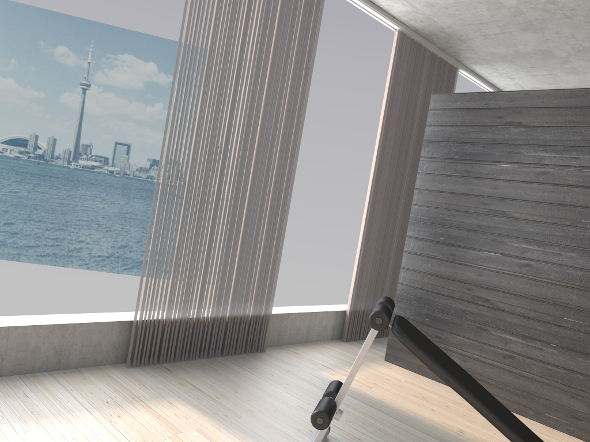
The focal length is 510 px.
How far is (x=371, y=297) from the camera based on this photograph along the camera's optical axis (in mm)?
4635

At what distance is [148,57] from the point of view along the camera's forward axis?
30972 millimetres

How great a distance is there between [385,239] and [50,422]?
315 centimetres

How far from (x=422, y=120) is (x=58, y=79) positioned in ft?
98.6

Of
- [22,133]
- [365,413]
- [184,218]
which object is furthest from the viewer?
[22,133]

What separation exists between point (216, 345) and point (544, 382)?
2.12 meters

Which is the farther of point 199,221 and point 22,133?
point 22,133

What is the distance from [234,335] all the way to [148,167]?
2948cm

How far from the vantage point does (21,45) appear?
29.1 meters

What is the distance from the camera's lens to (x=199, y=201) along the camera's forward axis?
10.6 ft

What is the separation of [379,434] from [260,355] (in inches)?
47.8

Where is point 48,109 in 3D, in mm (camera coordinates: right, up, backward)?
(-14365, 6520, -29730)

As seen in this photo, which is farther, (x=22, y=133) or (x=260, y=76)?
(x=22, y=133)

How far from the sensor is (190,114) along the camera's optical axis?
304 centimetres

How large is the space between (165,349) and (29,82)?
31.2 meters

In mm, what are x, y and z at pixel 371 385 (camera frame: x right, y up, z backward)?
(513, -1101, -3409)

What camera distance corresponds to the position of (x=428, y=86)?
4.78 m

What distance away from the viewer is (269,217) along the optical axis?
3607 millimetres

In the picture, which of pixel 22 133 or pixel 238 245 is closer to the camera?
pixel 238 245

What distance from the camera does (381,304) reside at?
217 centimetres

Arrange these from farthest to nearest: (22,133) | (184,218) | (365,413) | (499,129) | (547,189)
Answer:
(22,133), (499,129), (547,189), (184,218), (365,413)

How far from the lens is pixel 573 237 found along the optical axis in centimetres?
320

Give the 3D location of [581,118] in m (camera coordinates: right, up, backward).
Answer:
(1.81, 0.65, -3.24)
